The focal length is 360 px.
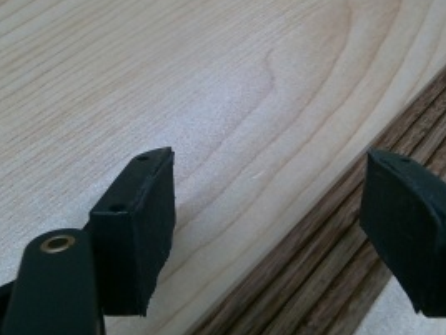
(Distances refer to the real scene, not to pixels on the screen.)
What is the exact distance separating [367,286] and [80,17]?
0.466ft

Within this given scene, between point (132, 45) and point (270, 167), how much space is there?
72 millimetres

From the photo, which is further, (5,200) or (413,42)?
(413,42)

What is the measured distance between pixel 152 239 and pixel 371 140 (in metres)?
0.090

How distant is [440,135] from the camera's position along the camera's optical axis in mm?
127

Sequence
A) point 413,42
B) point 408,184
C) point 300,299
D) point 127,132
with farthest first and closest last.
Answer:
point 413,42 → point 127,132 → point 300,299 → point 408,184

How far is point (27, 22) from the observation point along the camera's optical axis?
14.1cm

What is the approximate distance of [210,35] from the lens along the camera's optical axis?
144mm

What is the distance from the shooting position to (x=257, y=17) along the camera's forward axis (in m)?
0.149

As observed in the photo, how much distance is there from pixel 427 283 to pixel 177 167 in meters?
0.079

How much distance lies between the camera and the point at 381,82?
14.0 centimetres

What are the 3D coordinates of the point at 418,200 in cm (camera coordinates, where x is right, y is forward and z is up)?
(3.9, 7.1, -0.7)

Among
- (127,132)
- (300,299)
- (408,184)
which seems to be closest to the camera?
(408,184)

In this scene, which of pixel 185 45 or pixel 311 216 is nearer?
pixel 311 216

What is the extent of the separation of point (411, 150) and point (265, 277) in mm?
69

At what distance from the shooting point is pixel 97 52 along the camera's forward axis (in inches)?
5.40

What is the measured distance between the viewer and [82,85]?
0.131m

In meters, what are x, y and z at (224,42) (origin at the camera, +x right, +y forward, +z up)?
(0.000, 0.143, 0.050)

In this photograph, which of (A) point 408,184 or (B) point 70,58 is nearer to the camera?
(A) point 408,184

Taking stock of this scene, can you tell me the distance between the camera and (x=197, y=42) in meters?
0.142

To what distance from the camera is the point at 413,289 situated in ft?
0.241

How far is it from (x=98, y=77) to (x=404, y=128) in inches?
4.45

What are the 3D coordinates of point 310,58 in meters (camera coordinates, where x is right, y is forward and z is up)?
(0.035, 0.142, 0.043)
